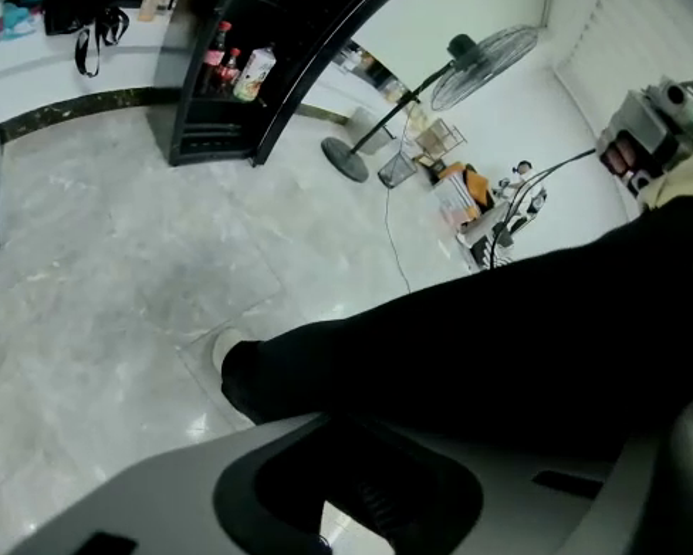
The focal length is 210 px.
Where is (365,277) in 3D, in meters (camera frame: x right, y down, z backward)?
(0.095, -0.001, -1.060)

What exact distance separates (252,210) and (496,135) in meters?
4.12

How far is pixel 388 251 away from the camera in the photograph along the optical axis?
131.2 centimetres

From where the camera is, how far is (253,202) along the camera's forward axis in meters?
0.81

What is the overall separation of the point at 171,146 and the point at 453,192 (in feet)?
10.12

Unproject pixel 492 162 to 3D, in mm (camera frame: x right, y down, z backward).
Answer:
(2451, -2018, -3130)

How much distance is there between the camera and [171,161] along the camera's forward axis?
604 mm

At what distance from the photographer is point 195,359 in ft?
1.49

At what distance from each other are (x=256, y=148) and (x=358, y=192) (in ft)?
2.42

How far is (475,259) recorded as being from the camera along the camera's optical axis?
281.7 centimetres

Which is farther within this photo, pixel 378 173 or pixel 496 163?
pixel 496 163

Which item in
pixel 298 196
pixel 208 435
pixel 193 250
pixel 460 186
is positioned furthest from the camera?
pixel 460 186

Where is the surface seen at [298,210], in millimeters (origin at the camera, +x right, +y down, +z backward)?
(-215, -310, -962)

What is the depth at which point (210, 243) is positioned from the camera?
0.63 m

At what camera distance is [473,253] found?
9.223 feet

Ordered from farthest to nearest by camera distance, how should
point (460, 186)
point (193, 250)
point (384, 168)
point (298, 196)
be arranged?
point (460, 186)
point (384, 168)
point (298, 196)
point (193, 250)

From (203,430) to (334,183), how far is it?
132.8 cm

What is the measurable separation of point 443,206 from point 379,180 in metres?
1.52

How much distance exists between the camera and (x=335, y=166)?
1375 millimetres

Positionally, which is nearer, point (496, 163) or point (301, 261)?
point (301, 261)

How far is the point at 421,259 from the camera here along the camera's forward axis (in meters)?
1.59

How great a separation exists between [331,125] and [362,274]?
149.7 cm

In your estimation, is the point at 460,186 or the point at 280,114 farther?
the point at 460,186
